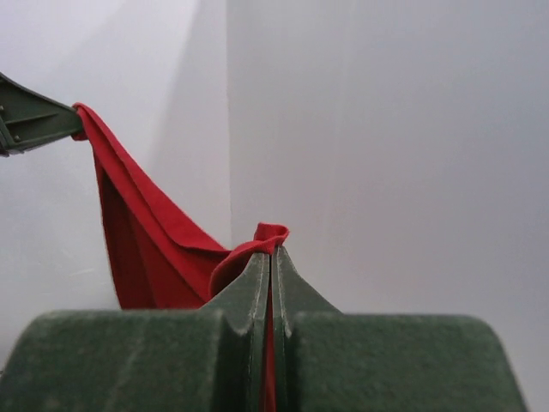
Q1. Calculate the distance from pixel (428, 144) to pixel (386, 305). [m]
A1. 0.382

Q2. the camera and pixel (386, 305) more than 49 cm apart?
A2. Yes

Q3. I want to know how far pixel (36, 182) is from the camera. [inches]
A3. 28.5

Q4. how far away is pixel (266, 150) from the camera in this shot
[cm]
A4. 93.3

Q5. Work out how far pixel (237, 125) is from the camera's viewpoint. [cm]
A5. 99.1

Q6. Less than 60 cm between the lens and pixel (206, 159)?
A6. No

